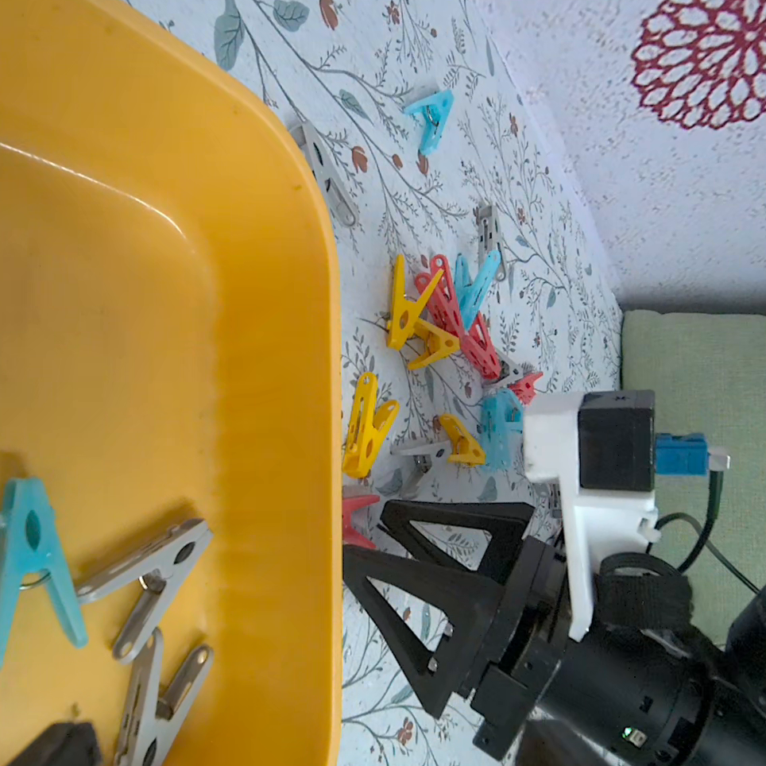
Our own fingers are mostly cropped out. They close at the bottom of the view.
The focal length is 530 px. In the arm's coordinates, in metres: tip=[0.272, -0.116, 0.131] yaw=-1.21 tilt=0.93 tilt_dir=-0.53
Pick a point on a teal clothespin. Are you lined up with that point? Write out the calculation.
Teal clothespin: pixel (32, 553)
Spot straight below the gripper: (64, 629)
Gap right in the image ~ -0.011 m
Gap up in the image ~ 0.024 m
Image right, in the arm's axes = (cos(yaw), sin(yaw)) = (cos(-1.21), sin(-1.21)) = (0.353, -0.936)
Image up, in the arm's axes = (-sin(yaw), cos(yaw)) = (0.936, 0.353)
Move = gap right * image right + gap up * image up = -0.011 * (0.353, -0.936) + 0.024 * (0.936, 0.353) = (0.019, 0.019) m
Target = tip + move = (0.272, -0.116) + (0.019, 0.019) = (0.291, -0.097) m
Length of the move = sqrt(0.019**2 + 0.019**2) = 0.027 m
Lined up (within 0.02 m)? 0.027 >= 0.02, so no
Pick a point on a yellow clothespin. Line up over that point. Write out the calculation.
Yellow clothespin: pixel (370, 420)
Spot straight below the gripper: (64, 629)
Gap right in the image ~ 0.166 m
Gap up in the image ~ 0.077 m
Image right, in the arm's axes = (cos(yaw), sin(yaw)) = (cos(-1.21), sin(-1.21)) = (0.353, -0.936)
Image up, in the arm's axes = (-sin(yaw), cos(yaw)) = (0.936, 0.353)
Move = gap right * image right + gap up * image up = 0.166 * (0.353, -0.936) + 0.077 * (0.936, 0.353) = (0.131, -0.128) m
Target = tip + move = (0.272, -0.116) + (0.131, -0.128) = (0.403, -0.244) m
Length of the move = sqrt(0.131**2 + (-0.128)**2) = 0.183 m
Lined up already (within 0.02 m)? 0.183 >= 0.02, so no
